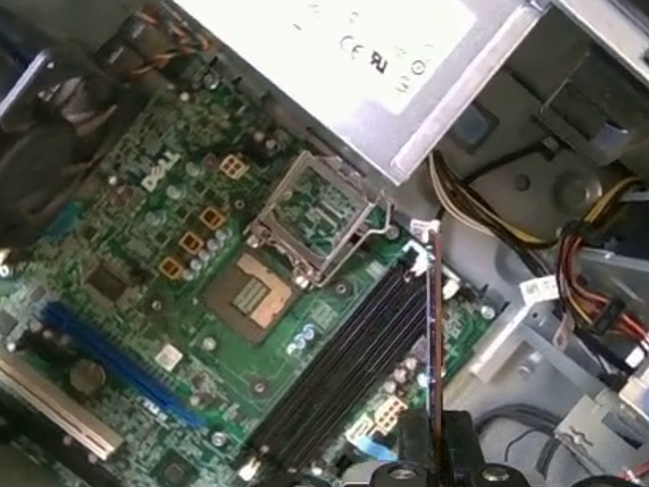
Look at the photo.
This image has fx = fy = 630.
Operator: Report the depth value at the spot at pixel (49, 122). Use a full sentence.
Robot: The camera is separated from the spot at pixel (49, 122) by 26 cm.
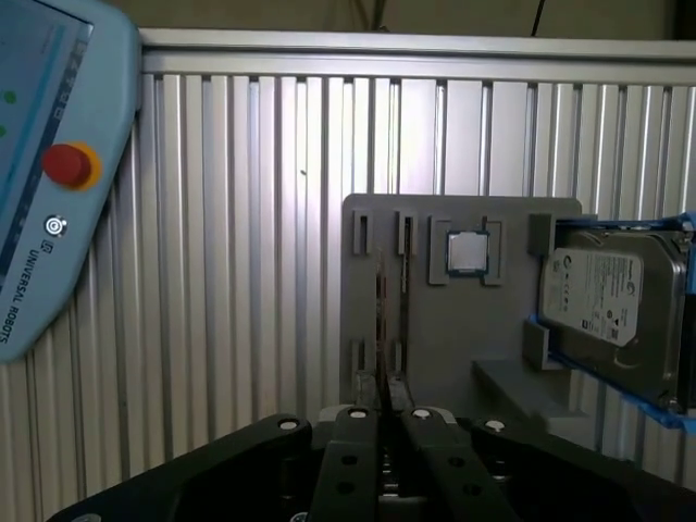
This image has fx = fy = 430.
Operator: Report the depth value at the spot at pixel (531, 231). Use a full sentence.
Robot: The camera is separated from the spot at pixel (531, 231) by 36 cm.
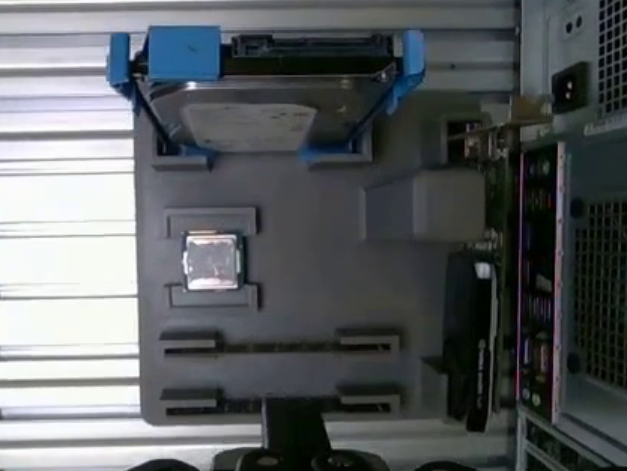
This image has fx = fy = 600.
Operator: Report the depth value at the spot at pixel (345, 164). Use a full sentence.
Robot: The camera is separated from the spot at pixel (345, 164) by 36 cm.
